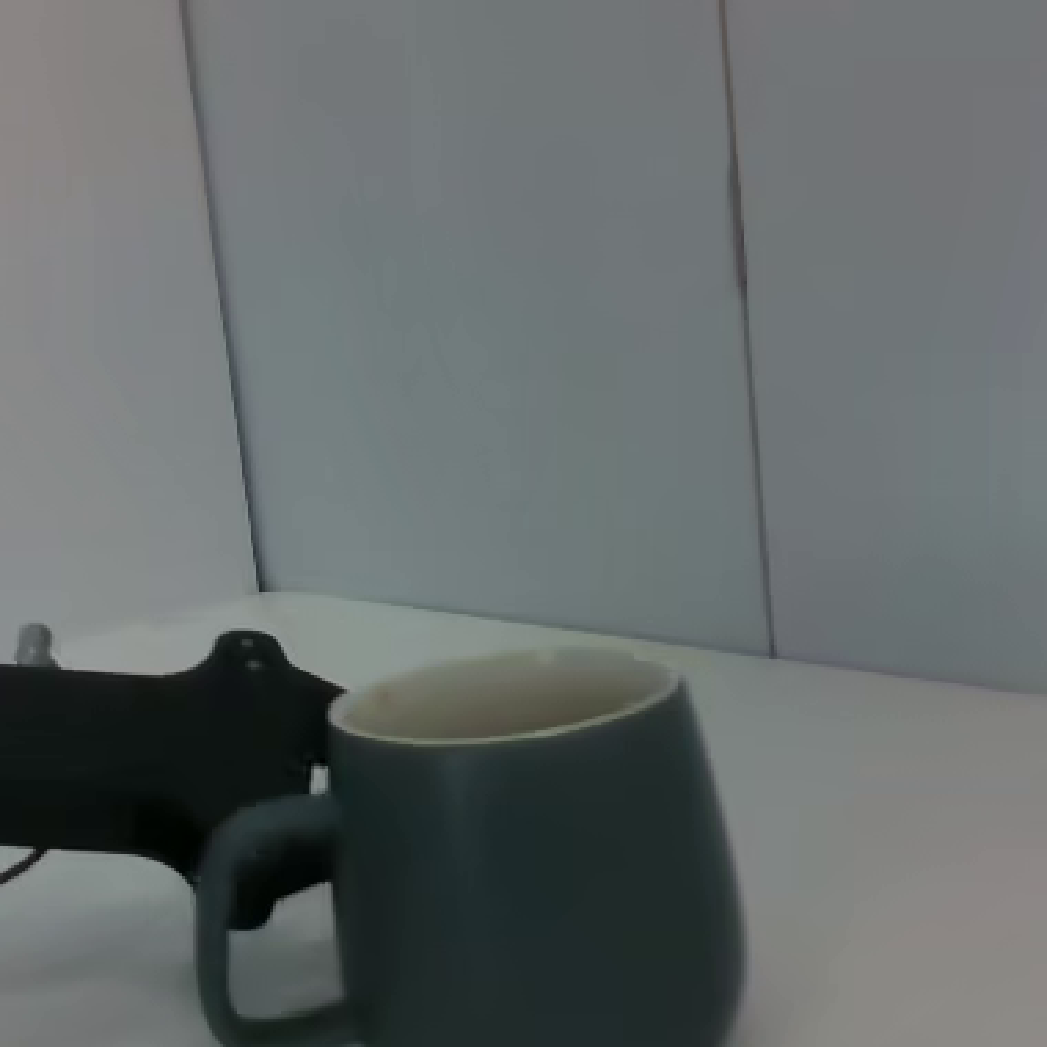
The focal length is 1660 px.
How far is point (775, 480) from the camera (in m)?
0.672
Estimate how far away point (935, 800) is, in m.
0.520
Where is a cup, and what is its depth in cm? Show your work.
Pixel: (533, 883)
Edge pixels: (197, 889), (737, 889)
Size in pixels = 737 − 197 = 540 px
Actual size ≈ 12.2 cm
Distance from the camera = focal length × actual size / size in pixels = 1660 × 12.2 / 540 = 37.5 cm
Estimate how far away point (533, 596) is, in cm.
81.2
